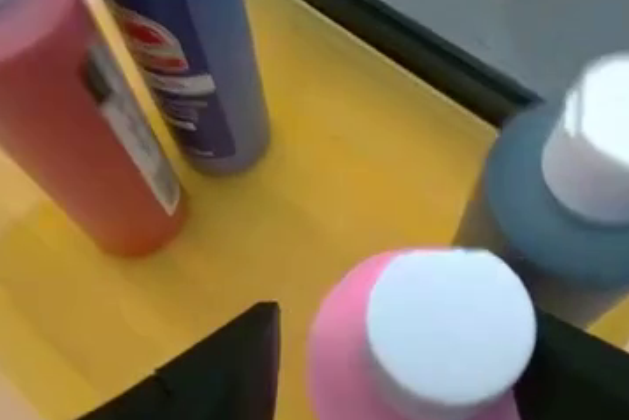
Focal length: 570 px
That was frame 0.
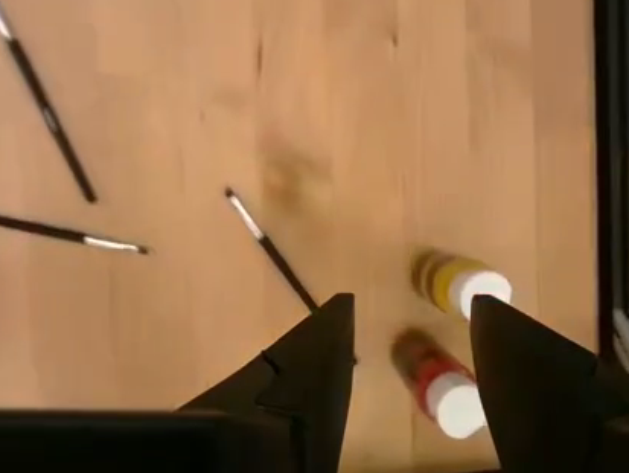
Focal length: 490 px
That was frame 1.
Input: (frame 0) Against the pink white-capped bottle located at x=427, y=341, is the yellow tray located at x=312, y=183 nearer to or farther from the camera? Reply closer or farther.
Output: farther
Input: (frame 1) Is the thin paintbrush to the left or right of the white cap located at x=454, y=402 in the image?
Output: left
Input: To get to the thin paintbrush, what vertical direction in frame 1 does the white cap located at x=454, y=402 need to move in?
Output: up
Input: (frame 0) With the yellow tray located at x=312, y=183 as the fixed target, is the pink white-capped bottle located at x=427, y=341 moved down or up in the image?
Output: up
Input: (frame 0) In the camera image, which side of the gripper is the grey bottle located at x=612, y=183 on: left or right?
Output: right
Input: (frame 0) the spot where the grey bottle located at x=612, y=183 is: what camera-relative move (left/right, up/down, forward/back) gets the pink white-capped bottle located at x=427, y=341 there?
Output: 1.5 inches to the right, then 1.0 inches up, then 0.9 inches forward
